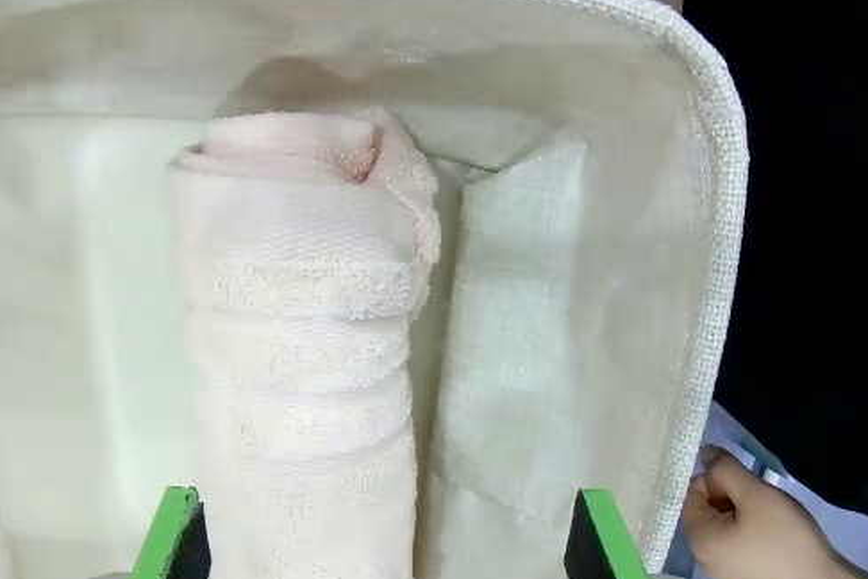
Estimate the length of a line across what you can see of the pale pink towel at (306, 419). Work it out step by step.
Physical span ≈ 6.0 cm
Edge pixels: (198, 427), (412, 412)
Span in pixels = √((412 - 198)² + (427 - 412)²) = 215 px
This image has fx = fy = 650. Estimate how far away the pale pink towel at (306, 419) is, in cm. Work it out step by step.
Depth = focal length × physical span / span in pixels = 650 × 6.0 / 215 = 18.1 cm
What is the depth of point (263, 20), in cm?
12.5
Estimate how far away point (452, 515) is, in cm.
25.4
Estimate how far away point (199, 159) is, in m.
0.16
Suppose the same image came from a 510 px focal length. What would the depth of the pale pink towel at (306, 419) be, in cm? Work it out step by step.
Depth = focal length × physical span / span in pixels = 510 × 6.0 / 215 = 14.2 cm
